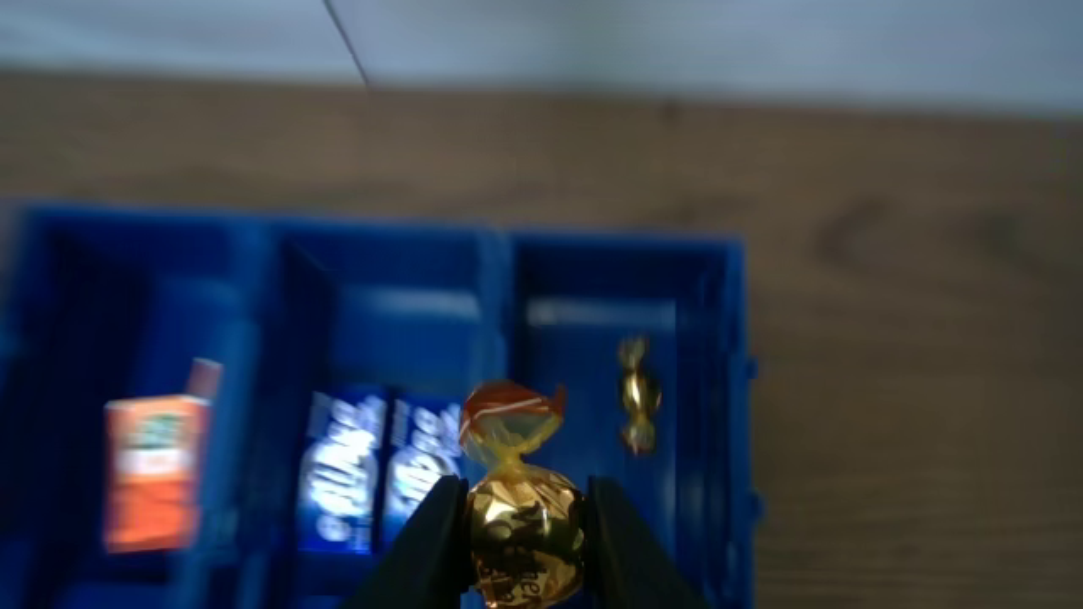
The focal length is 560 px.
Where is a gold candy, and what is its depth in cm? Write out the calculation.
Position in the image: (640, 388)
Edge pixels: (638, 337), (643, 452)
Apparent size = √((643 - 638)² + (452 - 337)²) = 115 px
True size ≈ 5.9 cm
Depth = focal length · true size / apparent size = 560 · 5.9 / 115 = 28.7 cm
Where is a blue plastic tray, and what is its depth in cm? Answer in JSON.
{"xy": [423, 310], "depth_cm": 29.7}
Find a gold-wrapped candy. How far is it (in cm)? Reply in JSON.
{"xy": [525, 501], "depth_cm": 8.2}
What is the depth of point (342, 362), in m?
0.288
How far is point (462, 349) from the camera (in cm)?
29.2
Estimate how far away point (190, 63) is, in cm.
31.8
